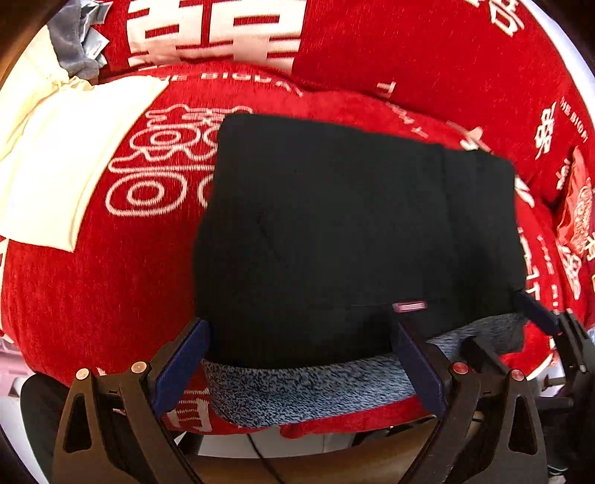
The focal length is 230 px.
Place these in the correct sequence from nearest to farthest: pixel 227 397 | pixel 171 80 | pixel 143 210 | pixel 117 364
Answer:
pixel 227 397
pixel 117 364
pixel 143 210
pixel 171 80

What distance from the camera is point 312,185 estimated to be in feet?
0.423

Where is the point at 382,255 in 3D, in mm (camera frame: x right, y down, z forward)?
(47, 1, 124)

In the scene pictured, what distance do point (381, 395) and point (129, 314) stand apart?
17.2 centimetres

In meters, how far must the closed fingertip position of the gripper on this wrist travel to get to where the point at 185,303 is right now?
0.079

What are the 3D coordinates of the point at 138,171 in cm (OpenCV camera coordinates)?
(-14.5, -7.4, 16.0)

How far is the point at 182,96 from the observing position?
22.3 cm

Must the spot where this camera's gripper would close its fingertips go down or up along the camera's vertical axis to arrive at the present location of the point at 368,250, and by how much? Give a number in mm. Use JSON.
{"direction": "up", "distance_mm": 37}

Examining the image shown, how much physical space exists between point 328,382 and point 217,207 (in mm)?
111

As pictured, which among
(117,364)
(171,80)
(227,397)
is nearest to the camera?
(227,397)

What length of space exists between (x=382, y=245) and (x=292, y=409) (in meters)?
0.101

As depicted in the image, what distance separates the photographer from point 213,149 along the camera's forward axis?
0.639 ft

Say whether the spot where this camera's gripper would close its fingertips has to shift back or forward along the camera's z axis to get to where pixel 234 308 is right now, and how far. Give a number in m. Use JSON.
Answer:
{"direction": "back", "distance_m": 0.024}

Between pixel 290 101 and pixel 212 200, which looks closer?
pixel 212 200

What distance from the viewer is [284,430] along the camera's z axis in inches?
7.00

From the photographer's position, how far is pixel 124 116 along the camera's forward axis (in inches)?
6.99

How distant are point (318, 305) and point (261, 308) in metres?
0.028

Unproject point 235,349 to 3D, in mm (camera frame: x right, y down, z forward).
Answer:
(-31, 46, 100)

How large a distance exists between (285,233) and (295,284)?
2.7cm

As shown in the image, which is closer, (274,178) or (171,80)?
(274,178)

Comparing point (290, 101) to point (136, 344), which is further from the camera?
point (290, 101)

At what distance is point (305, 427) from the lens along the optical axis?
0.546 ft

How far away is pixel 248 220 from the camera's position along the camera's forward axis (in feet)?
0.392

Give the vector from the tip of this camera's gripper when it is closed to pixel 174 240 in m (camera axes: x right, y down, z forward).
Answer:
(-0.092, -0.045, 0.021)

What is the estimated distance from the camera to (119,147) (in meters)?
0.162

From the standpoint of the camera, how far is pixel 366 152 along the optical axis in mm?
143

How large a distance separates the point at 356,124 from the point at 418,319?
283mm
